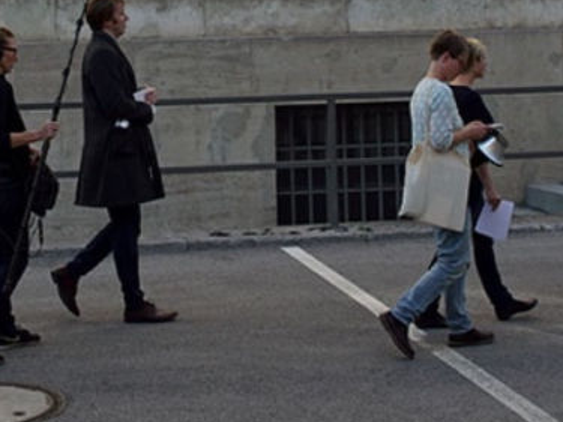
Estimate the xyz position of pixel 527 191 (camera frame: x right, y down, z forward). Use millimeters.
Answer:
(2403, -195, 14182)

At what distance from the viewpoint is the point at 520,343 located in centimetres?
771

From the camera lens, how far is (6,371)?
7.15 meters

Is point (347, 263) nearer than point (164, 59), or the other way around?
point (347, 263)

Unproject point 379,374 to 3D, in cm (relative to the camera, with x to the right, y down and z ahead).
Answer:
(47, 80, 707)

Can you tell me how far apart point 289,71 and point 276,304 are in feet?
17.8

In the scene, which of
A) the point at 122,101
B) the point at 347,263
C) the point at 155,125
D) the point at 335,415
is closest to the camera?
the point at 335,415

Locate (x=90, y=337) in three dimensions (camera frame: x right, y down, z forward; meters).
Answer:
(-1.07, 0.71, 7.93)

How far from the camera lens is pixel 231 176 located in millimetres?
13775

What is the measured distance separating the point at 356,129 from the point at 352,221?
93 centimetres

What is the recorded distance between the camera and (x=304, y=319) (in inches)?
332

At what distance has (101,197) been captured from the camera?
25.8 feet

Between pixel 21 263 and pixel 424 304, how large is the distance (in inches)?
82.6

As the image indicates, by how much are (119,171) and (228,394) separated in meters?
1.72

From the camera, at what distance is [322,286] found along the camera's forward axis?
31.1ft

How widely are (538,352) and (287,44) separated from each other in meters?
7.00

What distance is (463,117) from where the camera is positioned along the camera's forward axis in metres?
7.82

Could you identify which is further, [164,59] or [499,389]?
[164,59]

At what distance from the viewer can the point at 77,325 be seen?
27.1 feet

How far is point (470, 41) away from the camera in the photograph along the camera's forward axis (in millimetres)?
7570

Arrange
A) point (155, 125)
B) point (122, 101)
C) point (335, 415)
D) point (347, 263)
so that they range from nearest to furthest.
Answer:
point (335, 415) → point (122, 101) → point (347, 263) → point (155, 125)

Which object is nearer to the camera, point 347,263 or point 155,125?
point 347,263

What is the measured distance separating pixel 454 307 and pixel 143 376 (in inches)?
65.5
